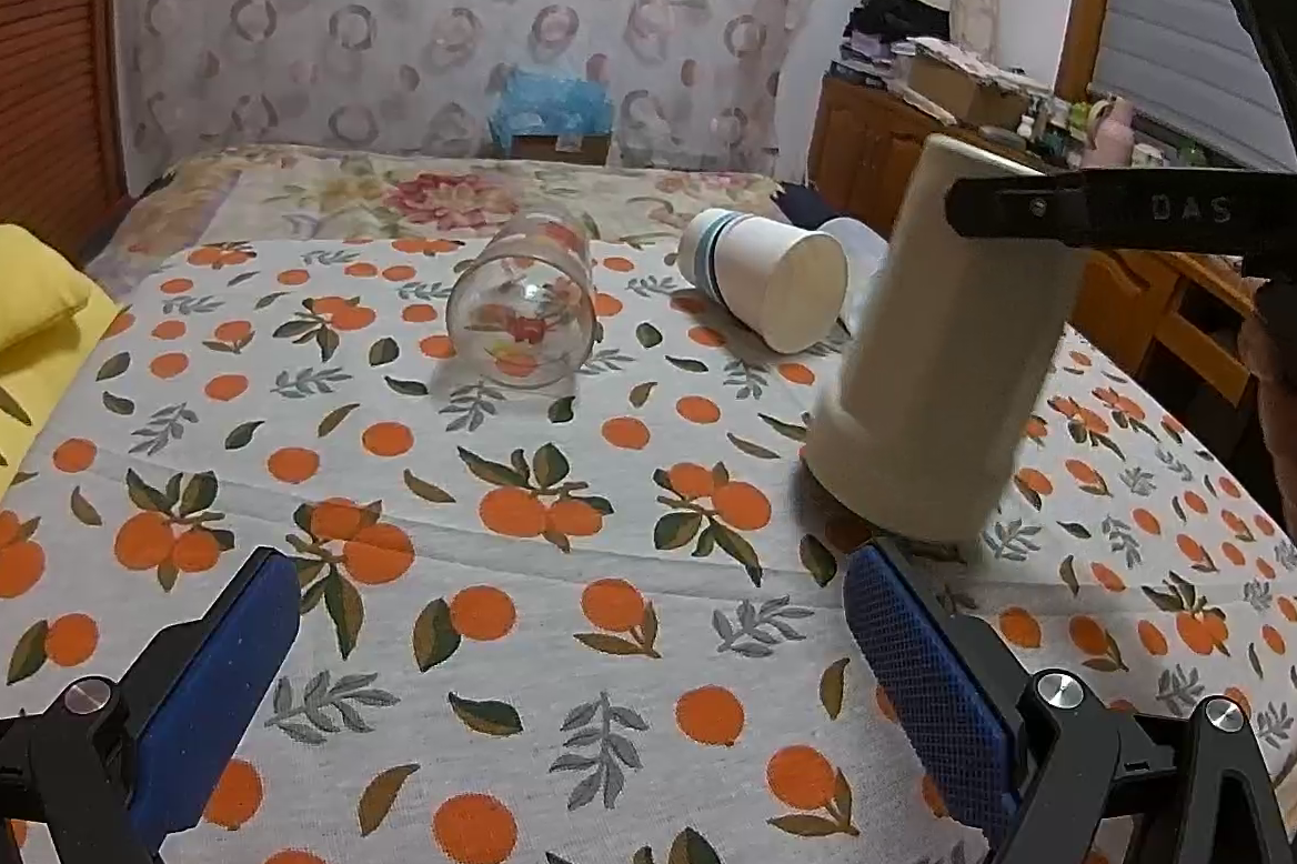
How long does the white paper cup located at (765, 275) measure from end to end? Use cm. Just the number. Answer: 10.2
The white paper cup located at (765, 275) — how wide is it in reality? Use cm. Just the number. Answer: 6.0
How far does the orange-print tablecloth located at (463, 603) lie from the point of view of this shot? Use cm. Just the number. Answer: 20.8
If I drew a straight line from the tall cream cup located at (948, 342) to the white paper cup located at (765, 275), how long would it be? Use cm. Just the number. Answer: 14.5
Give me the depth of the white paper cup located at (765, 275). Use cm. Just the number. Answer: 33.9
